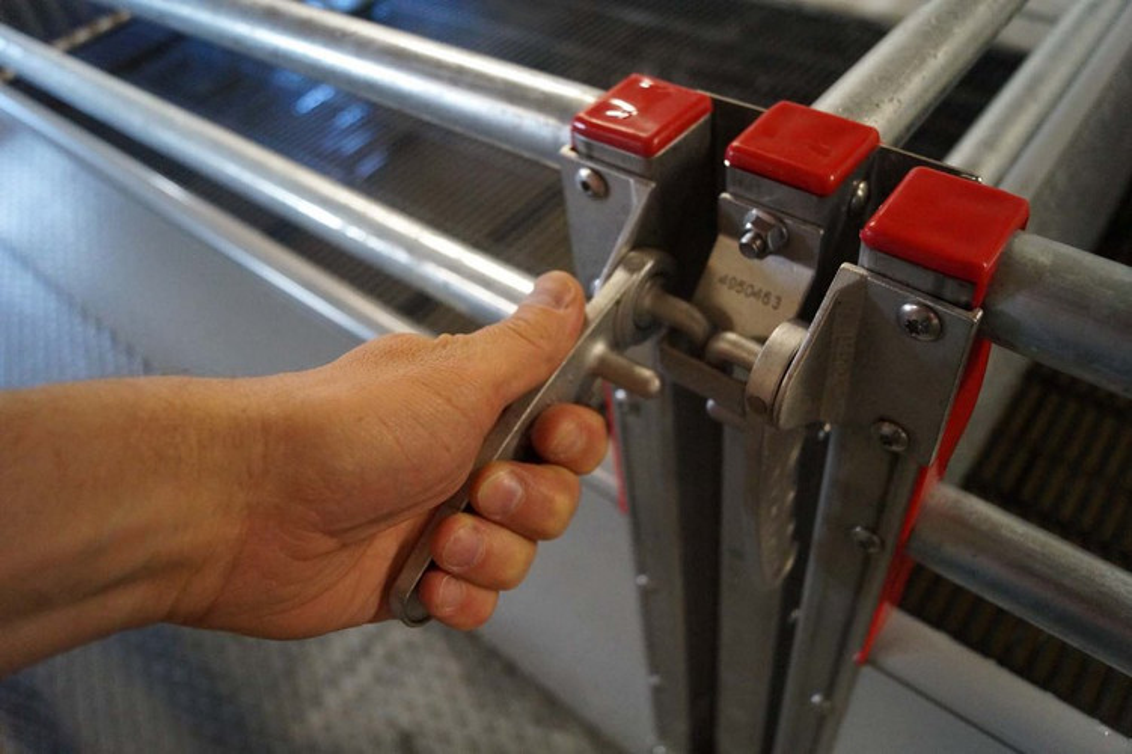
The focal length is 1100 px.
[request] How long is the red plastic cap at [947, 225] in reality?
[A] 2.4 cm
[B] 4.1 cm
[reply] B
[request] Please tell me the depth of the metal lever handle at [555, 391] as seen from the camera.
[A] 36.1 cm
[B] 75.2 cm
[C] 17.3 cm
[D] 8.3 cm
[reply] A
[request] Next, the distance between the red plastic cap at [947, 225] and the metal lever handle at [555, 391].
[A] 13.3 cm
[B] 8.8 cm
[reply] A
